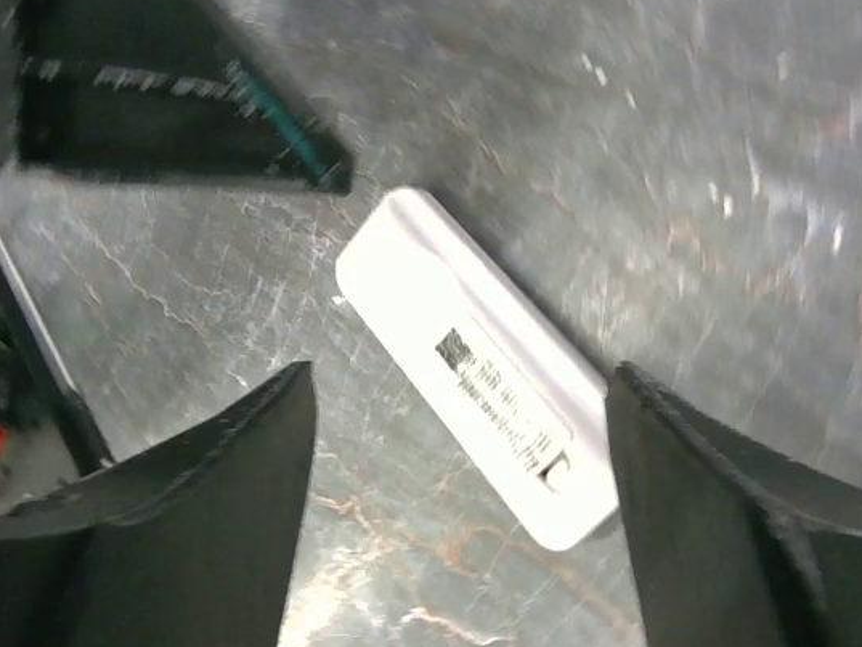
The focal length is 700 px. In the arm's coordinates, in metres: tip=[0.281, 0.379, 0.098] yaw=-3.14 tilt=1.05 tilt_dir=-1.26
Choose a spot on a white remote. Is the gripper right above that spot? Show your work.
White remote: at (512, 389)
Going straight down, the gripper lands at: (571, 369)
Gap right in the picture ~ -0.018 m
Gap up in the picture ~ -0.006 m
Picture right, in the arm's axes = (cos(yaw), sin(yaw)) = (cos(-3.14), sin(-3.14)) = (-1.000, -0.002)
Picture up, in the arm's axes = (-sin(yaw), cos(yaw)) = (0.002, -1.000)
Move = gap right * picture right + gap up * picture up = -0.018 * (-1.000, -0.002) + (-0.006) * (0.002, -1.000) = (0.018, 0.006) m
Goal = tip + move = (0.281, 0.379) + (0.018, 0.006) = (0.299, 0.385) m
Distance to move = sqrt(0.018**2 + 0.006**2) = 0.019 m
Lined up (within 0.02 m)? 0.019 < 0.02, so yes
